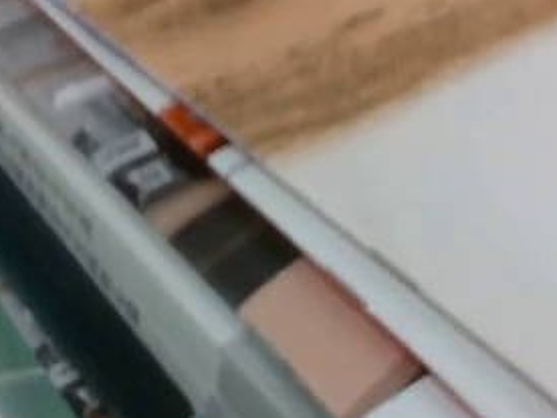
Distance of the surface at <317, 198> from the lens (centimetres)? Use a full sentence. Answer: The camera sees the surface at <317, 198> at a depth of 24.9 cm.
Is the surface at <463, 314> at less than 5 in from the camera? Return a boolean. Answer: false
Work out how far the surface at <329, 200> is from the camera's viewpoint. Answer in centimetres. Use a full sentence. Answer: The z-distance from the camera to the surface at <329, 200> is 24.9 cm.
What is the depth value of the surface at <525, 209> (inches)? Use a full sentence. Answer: In this image, the depth of the surface at <525, 209> is roughly 10.2 in.
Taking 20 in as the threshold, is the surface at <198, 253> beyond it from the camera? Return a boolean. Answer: false
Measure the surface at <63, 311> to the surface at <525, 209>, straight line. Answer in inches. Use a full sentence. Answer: The surface at <63, 311> and the surface at <525, 209> are 4.6 in apart.
